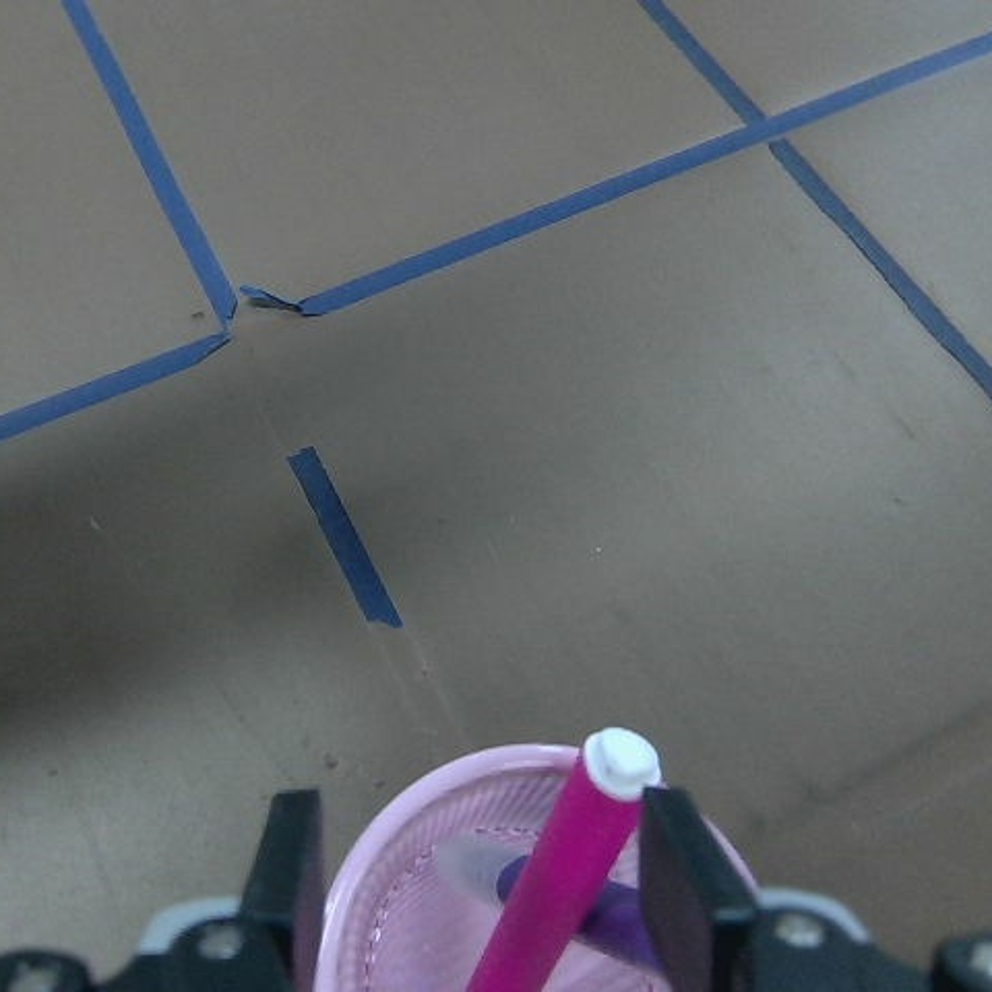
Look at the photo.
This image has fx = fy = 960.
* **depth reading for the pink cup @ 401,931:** 9 inches
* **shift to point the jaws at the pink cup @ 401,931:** left: 1 inch and down: 2 inches
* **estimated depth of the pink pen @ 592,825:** 7 inches
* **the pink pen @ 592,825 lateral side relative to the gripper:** right
